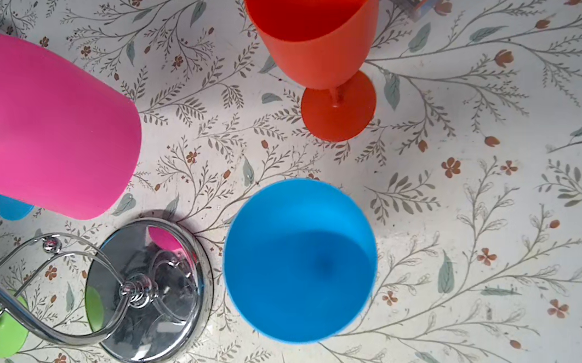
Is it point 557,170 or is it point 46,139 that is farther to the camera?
point 557,170

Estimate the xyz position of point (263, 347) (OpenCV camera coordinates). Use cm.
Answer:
(-2.8, 15.3, 34.6)

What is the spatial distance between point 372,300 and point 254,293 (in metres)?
0.158

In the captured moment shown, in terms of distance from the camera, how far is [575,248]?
1.028 ft

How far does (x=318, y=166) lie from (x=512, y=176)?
0.560 ft

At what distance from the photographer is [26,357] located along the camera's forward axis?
1.309 feet

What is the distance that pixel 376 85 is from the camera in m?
0.384

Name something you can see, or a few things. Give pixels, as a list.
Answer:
- upright blue glass (301, 261)

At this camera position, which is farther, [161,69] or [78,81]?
[161,69]

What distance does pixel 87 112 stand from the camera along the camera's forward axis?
0.193 m

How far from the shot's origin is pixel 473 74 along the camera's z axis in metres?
0.365

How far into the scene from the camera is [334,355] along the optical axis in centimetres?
33.1

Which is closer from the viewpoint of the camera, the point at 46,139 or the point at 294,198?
the point at 46,139

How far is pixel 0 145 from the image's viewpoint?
165mm

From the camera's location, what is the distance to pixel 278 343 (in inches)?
13.56

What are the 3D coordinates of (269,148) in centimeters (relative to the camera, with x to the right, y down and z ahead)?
(-2.5, -3.1, 39.3)

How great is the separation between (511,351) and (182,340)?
290 mm

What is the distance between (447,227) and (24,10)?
0.608 m
